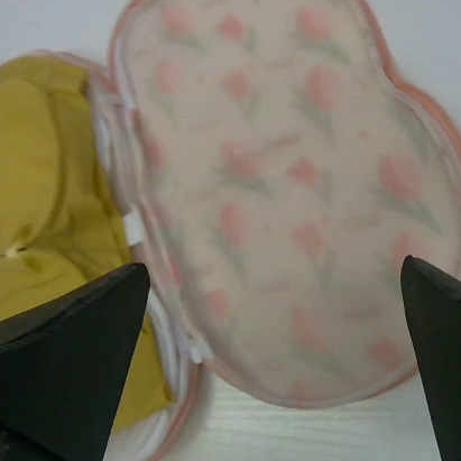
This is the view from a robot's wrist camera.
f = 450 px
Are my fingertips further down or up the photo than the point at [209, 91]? The fingertips are further down in the photo.
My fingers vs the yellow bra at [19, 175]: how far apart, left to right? 7.0 inches left, more or less.
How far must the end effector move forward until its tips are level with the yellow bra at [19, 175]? 5.2 inches or so.
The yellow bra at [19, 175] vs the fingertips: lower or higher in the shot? In the shot, the yellow bra at [19, 175] appears higher than the fingertips.
